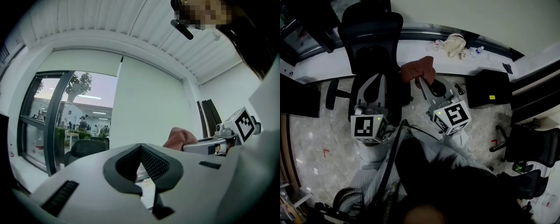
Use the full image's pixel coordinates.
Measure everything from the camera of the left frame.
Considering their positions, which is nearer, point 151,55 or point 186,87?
point 151,55

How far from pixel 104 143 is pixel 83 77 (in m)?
0.938

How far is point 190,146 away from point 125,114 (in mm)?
723

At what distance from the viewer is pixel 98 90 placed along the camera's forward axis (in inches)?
30.04

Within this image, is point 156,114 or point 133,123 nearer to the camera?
point 133,123

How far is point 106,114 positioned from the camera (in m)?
0.750

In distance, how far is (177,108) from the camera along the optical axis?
1215mm

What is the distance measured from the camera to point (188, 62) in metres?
1.413

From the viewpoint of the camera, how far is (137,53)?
110.2 cm

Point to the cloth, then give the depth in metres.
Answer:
[179, 136], 0.152 metres

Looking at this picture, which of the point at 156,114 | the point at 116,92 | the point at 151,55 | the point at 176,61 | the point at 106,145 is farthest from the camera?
the point at 176,61

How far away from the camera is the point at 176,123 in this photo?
1088mm

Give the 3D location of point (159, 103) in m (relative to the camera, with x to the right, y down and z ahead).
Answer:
(0.325, -0.129, 1.053)

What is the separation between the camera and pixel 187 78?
62.01 inches

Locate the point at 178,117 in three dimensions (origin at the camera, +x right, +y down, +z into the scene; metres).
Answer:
(0.728, 0.110, 1.156)

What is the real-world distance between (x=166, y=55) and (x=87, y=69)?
5.652ft

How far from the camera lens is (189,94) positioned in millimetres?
1496

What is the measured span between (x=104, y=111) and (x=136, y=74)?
0.797 metres
